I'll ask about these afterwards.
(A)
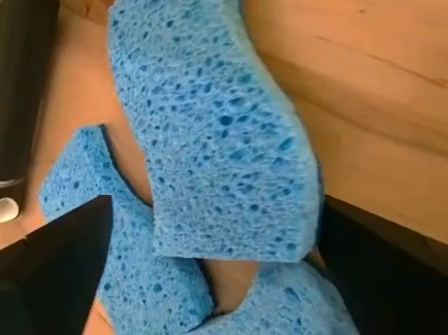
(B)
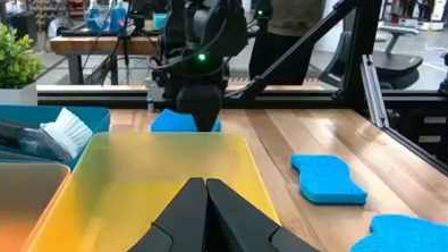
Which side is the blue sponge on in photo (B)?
right
